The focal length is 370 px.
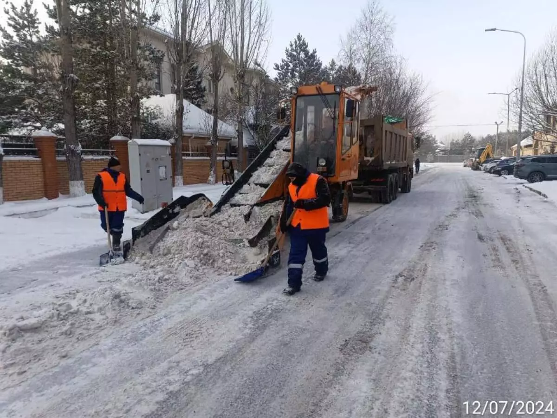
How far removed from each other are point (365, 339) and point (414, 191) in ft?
50.5

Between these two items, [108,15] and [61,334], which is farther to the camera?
[108,15]

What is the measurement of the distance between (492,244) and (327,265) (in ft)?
12.6

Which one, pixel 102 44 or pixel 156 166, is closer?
pixel 156 166

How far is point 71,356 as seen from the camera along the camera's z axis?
10.4ft

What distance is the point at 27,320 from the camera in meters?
3.61

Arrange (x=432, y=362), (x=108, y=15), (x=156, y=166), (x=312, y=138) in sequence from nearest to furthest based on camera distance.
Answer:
(x=432, y=362)
(x=312, y=138)
(x=156, y=166)
(x=108, y=15)

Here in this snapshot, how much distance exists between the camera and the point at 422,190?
18188 mm

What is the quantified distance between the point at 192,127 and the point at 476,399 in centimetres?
2149

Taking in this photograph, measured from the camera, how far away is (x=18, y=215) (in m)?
8.84

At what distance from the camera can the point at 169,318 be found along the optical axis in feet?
12.8

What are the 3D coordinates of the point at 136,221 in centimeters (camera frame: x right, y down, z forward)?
(-349, 30, 909)

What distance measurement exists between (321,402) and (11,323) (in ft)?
9.97

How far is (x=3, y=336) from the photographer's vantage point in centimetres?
338

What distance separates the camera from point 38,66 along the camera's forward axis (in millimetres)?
16250

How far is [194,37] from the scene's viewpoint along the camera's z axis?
51.9 feet

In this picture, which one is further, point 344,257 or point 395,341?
point 344,257

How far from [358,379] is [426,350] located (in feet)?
2.60

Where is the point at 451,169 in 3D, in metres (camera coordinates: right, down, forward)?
(21.17, -4.79, 45.19)

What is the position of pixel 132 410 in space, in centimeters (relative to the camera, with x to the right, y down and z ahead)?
(-99, 137, 252)

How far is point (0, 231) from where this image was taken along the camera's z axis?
719 cm

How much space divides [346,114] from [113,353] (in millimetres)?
6419

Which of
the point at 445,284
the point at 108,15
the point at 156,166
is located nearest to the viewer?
the point at 445,284
